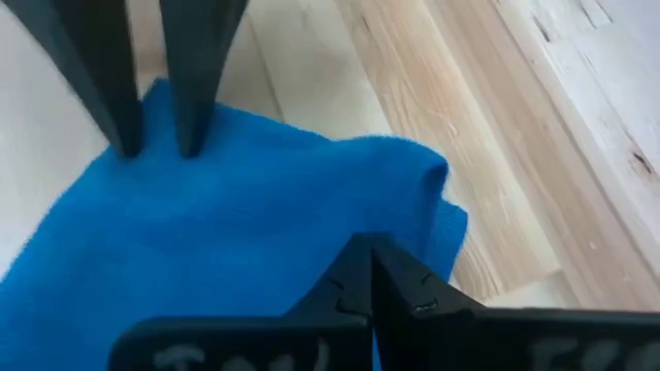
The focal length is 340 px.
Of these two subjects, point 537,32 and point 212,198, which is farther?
point 537,32

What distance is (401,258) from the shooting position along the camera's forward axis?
8.4 cm

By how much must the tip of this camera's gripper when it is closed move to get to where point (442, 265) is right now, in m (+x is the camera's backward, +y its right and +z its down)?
(-0.022, 0.033, 0.012)

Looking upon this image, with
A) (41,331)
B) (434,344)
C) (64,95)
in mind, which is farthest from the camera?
(64,95)

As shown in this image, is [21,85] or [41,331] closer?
[41,331]

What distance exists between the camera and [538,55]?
0.542 feet

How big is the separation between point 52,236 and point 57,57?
0.218 ft

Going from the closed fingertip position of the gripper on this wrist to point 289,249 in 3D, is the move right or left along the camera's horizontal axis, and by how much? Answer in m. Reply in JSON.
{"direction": "left", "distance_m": 0.027}

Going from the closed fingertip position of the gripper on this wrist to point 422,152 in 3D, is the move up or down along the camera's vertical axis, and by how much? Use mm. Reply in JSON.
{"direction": "up", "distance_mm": 33}

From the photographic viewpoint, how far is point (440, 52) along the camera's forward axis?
16.5cm

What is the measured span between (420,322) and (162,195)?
0.375 feet

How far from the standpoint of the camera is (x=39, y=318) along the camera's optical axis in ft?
0.397

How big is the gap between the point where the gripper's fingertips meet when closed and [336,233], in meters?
0.024

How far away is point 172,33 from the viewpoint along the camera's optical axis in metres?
0.110

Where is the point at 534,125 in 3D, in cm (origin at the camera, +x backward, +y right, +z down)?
(-15.5, 9.5, -2.9)

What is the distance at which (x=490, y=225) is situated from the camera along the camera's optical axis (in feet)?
0.466

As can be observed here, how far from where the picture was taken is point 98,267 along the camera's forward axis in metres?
0.128

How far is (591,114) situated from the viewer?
0.515 ft

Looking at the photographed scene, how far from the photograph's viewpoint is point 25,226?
0.455 feet

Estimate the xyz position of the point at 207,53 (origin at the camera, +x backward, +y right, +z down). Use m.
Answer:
(-0.114, -0.042, -0.046)

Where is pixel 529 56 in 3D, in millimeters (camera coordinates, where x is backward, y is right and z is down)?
(-165, 99, -65)

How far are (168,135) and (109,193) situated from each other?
3.2 centimetres

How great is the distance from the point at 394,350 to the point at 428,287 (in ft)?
0.055

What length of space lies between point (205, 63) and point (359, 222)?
0.081 metres

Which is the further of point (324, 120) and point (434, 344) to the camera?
point (324, 120)

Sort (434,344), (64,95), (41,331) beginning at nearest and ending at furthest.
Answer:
1. (434,344)
2. (41,331)
3. (64,95)

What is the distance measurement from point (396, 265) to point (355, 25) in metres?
0.134
